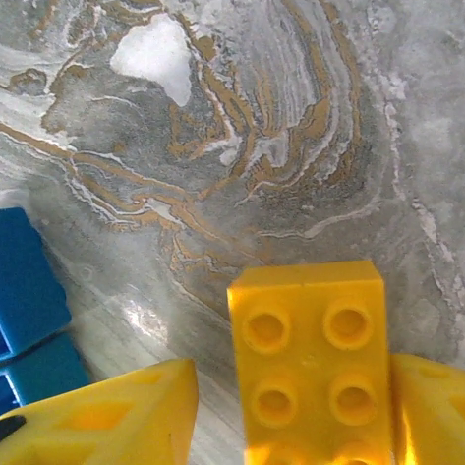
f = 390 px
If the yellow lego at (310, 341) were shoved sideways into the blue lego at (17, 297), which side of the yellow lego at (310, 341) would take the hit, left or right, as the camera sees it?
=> Left
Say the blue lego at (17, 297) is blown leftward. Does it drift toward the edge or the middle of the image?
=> The edge
